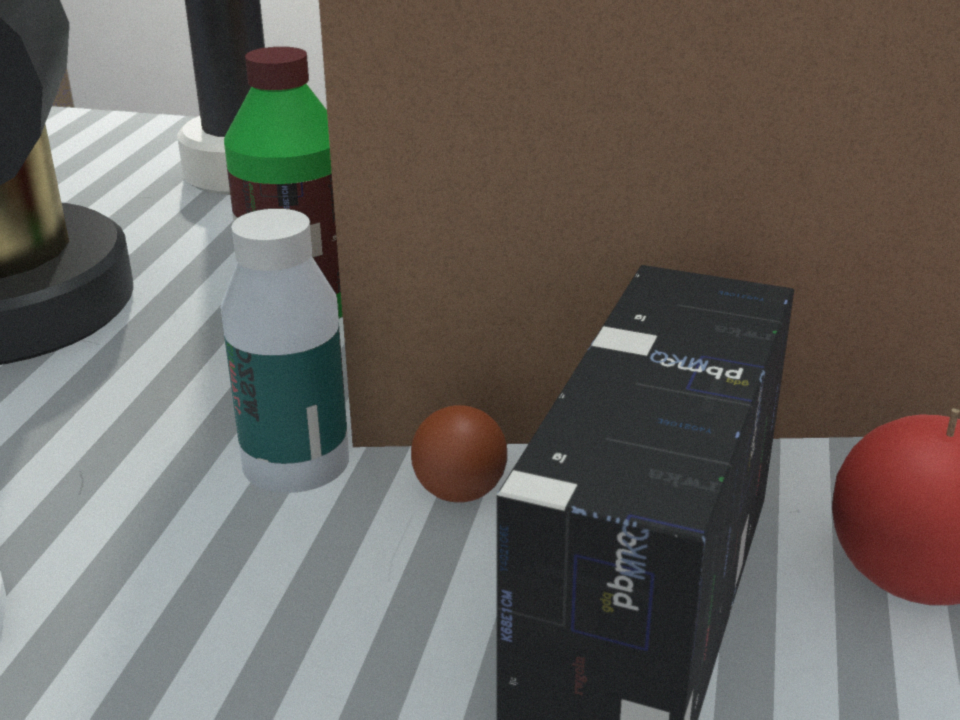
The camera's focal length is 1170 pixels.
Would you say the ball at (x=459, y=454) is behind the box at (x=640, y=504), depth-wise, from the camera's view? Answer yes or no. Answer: yes
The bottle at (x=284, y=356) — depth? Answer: 0.460m
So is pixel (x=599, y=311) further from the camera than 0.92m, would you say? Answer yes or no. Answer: no
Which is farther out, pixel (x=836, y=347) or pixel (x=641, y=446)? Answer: pixel (x=836, y=347)
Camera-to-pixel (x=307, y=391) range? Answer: 0.472m
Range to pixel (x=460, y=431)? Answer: 0.465m
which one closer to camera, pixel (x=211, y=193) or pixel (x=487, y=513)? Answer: pixel (x=487, y=513)
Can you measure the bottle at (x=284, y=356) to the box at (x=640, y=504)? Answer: 0.188m
